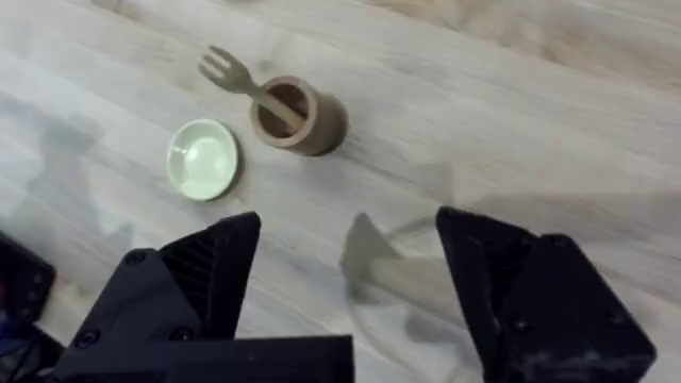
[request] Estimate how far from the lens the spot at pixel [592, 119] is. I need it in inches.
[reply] about 11.8 inches
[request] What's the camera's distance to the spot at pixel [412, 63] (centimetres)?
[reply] about 33.7 centimetres
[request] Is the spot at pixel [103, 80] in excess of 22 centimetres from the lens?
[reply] yes
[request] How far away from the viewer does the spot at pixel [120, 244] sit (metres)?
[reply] about 0.414 metres
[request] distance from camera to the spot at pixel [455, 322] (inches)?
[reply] about 12.7 inches
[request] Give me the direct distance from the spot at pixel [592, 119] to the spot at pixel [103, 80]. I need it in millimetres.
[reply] about 478 millimetres
